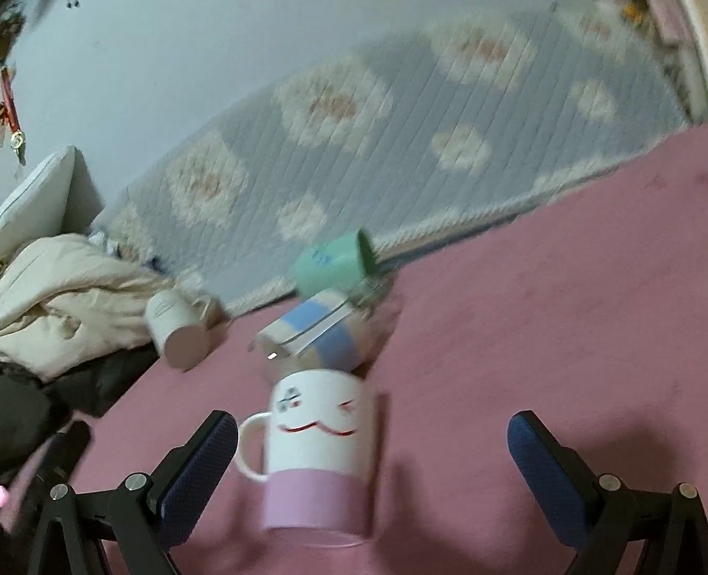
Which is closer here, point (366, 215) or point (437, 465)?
point (437, 465)

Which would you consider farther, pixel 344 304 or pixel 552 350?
pixel 344 304

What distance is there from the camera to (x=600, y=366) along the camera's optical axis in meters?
0.154

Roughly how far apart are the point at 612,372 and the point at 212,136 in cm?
69.9

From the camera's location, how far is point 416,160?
0.496m

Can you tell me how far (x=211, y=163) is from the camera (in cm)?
57.1

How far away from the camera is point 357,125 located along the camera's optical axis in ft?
1.659

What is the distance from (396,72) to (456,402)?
1.723ft

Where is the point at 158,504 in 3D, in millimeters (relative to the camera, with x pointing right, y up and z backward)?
(-50, -51, -55)

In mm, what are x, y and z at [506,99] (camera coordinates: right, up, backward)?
(251, 329, -441)

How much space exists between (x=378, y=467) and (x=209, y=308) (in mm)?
390

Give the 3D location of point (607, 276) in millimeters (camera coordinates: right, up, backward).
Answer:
(217, 15, -218)

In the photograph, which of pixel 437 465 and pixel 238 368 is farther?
pixel 238 368

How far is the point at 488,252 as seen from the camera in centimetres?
35.8

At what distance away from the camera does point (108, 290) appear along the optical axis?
462mm

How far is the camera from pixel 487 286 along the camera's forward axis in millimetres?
294

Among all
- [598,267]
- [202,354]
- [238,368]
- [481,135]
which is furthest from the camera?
[481,135]

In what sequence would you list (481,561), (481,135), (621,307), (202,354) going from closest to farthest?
(481,561), (621,307), (202,354), (481,135)

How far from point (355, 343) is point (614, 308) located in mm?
220

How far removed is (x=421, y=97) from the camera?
0.473m

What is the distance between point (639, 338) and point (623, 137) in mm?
479

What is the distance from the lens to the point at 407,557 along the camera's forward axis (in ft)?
0.404

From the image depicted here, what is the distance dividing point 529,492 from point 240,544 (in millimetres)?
189
